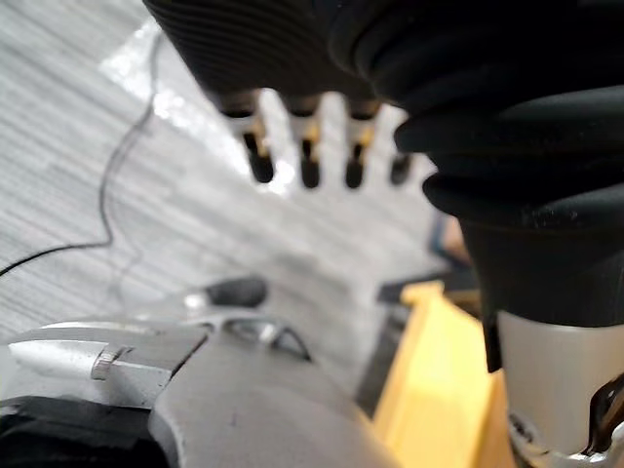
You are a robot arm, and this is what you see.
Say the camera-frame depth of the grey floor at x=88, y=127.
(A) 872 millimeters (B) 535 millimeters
B
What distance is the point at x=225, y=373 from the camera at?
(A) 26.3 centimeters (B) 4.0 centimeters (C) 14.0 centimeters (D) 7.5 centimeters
C
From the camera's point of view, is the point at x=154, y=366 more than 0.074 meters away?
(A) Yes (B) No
A
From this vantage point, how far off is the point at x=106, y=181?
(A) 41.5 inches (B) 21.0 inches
B
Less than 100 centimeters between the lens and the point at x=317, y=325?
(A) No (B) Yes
B
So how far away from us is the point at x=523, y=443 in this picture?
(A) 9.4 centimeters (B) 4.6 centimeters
A
